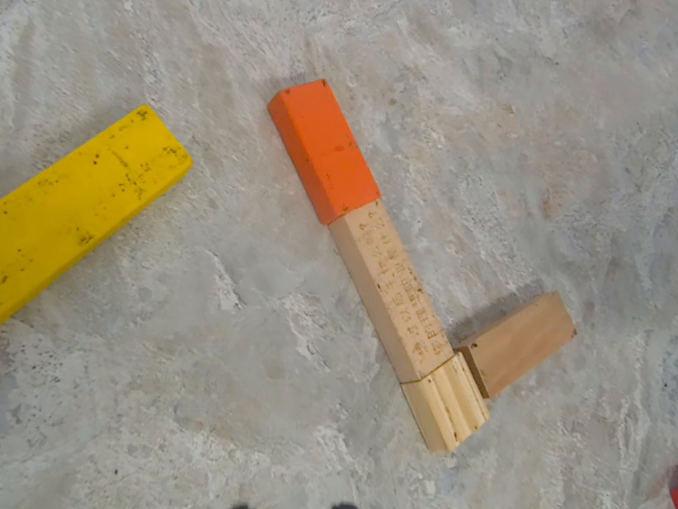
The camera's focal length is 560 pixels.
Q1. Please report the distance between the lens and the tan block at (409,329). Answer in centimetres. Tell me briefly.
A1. From the lens, the tan block at (409,329) is about 24.4 cm away.

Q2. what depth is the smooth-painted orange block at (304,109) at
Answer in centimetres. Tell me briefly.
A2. The depth of the smooth-painted orange block at (304,109) is 25.4 cm.

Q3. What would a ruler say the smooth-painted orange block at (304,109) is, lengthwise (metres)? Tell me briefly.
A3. The longest visible dimension of the smooth-painted orange block at (304,109) is 0.059 m.

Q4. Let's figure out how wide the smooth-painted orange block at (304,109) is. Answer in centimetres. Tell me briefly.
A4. Measured across, the smooth-painted orange block at (304,109) comes to 3.1 cm.

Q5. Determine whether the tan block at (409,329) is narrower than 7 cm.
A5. yep

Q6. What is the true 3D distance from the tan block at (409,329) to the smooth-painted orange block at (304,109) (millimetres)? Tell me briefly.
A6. The tan block at (409,329) and the smooth-painted orange block at (304,109) are 104 mm apart.

